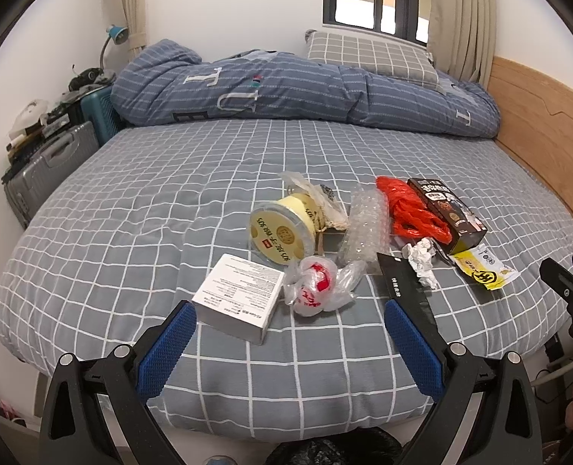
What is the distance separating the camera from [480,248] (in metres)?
0.290

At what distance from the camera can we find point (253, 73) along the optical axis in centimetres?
68.4

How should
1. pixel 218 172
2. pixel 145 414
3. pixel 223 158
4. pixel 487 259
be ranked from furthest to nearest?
pixel 223 158 → pixel 218 172 → pixel 487 259 → pixel 145 414

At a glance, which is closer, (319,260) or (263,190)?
(319,260)

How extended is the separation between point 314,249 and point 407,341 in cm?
17.9

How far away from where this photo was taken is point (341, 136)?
689 millimetres

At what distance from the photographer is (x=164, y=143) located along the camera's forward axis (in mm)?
640

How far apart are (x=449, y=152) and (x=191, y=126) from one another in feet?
3.171

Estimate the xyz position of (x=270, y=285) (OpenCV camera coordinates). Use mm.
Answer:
(-16, 51, 220)

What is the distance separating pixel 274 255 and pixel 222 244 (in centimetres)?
7.5

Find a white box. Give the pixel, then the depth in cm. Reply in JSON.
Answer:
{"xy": [240, 296], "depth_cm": 20.5}

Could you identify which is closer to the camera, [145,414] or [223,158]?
[145,414]

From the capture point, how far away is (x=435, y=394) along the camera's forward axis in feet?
0.176

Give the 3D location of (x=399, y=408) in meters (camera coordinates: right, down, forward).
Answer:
(0.117, 0.182, 0.169)

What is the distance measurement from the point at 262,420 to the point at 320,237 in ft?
0.687

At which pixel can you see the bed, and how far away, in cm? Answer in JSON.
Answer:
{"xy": [140, 203], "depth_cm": 38.2}

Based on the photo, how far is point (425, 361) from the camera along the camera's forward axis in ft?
0.217

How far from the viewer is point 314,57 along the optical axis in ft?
2.607

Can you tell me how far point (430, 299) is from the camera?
0.238 metres

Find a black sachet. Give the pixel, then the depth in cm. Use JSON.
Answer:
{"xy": [405, 290], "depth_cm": 23.8}

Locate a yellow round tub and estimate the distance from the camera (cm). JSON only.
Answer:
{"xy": [284, 233], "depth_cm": 25.8}
